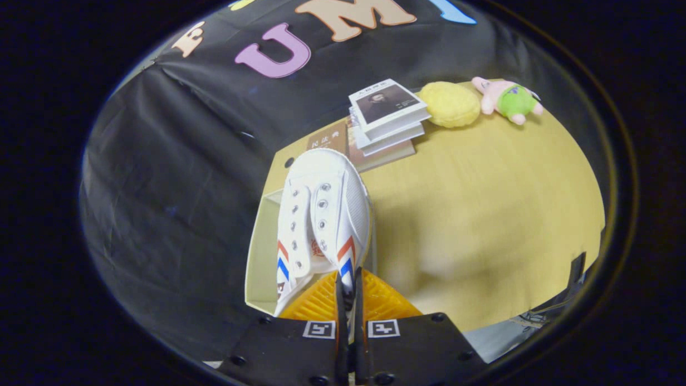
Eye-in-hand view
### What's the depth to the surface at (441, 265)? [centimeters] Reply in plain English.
I'd estimate 27.6 cm.

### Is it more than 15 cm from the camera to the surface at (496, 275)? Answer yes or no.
yes

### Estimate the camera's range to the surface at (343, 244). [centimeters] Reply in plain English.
I'd estimate 13.2 cm.

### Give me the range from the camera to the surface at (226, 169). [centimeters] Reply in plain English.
It's 78.8 cm away.

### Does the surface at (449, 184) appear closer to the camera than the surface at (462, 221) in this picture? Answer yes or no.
no

